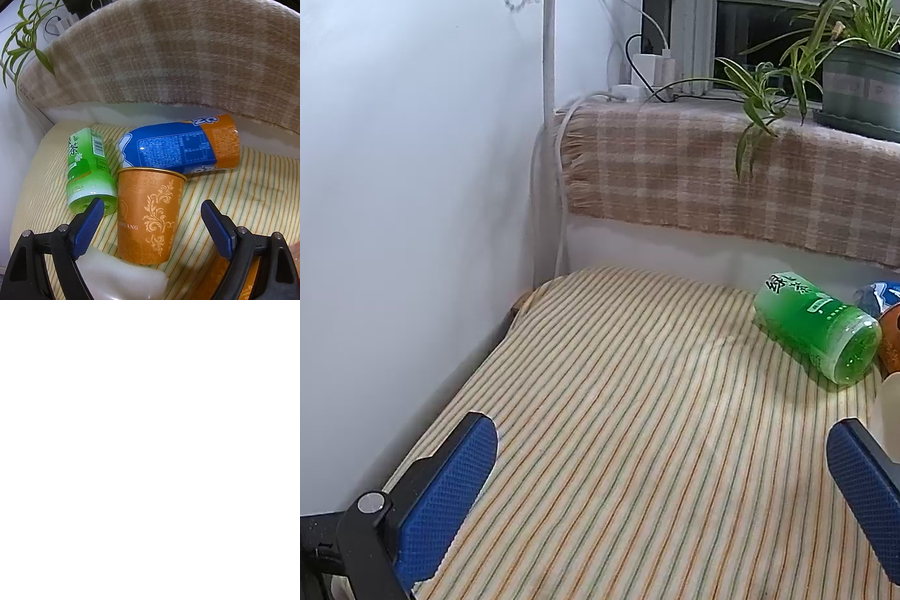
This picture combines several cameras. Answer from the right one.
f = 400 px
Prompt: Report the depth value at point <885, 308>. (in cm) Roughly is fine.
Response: 31 cm

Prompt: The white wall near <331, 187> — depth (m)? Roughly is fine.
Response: 0.24 m

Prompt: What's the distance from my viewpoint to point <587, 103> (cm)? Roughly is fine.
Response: 48 cm

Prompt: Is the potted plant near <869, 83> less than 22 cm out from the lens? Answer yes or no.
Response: no

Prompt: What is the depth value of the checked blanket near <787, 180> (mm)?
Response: 379 mm

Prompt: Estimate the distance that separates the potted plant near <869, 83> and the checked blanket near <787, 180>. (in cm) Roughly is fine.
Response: 19 cm

